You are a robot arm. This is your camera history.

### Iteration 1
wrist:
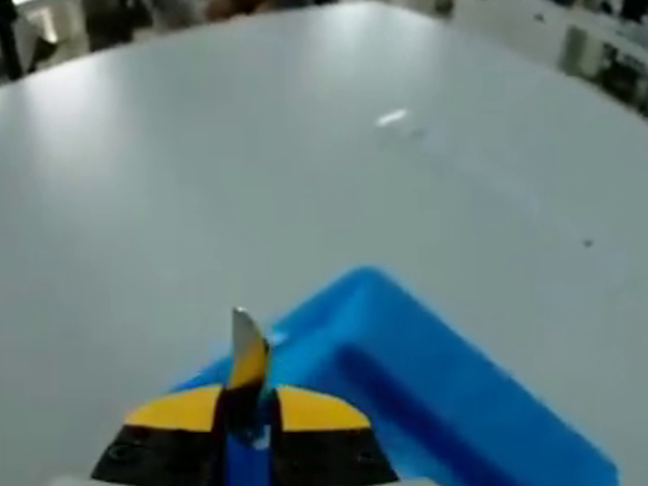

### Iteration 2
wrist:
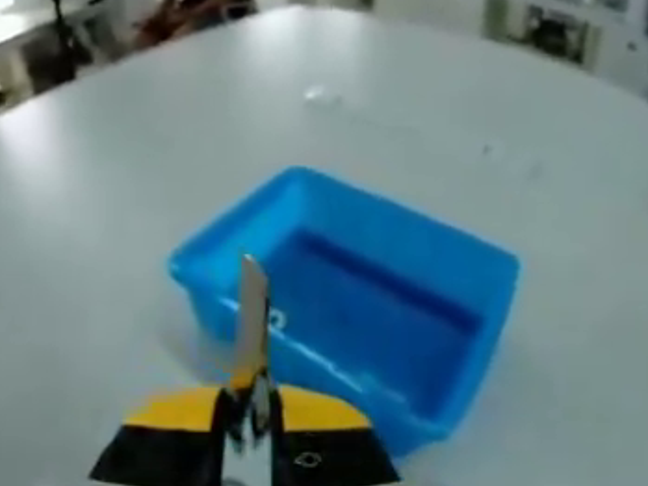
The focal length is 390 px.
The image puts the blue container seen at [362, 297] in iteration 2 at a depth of 26.5 cm.
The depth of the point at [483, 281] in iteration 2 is 23.6 cm.
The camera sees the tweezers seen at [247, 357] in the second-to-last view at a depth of 9.2 cm.
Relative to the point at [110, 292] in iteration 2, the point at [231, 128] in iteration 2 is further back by 17.9 cm.
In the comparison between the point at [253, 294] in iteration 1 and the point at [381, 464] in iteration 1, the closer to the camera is the point at [381, 464] in iteration 1.
